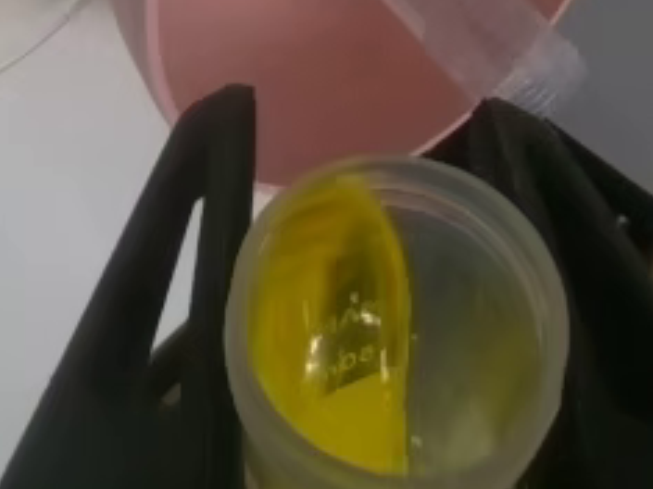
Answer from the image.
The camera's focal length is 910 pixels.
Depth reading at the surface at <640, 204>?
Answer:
83.3 centimetres
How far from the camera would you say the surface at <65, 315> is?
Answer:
32.9 centimetres
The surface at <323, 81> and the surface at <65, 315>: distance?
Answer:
13.7 centimetres
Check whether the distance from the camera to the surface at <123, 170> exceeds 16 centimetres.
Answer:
Yes
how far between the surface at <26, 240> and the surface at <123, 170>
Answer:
3.9 centimetres
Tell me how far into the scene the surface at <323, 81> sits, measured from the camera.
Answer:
26.3 centimetres
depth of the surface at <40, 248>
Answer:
29.8 centimetres
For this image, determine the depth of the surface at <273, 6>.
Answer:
26.8 centimetres
